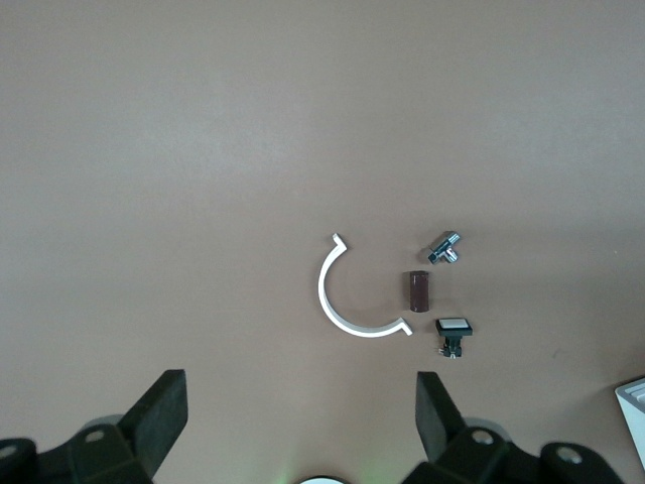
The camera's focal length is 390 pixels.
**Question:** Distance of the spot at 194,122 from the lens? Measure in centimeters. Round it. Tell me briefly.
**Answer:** 60 centimeters, roughly.

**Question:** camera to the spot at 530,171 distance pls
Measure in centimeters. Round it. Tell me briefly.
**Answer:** Estimated at 59 centimeters.

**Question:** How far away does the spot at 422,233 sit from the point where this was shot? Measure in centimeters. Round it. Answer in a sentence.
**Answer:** I'd say 61 centimeters.

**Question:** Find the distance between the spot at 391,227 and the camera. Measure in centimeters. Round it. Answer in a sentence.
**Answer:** It's 61 centimeters away.

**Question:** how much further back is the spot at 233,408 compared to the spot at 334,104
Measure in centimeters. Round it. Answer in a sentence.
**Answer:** The spot at 233,408 is 10 centimeters farther back.

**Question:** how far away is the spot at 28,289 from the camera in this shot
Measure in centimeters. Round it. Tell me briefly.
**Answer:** 67 centimeters or so.

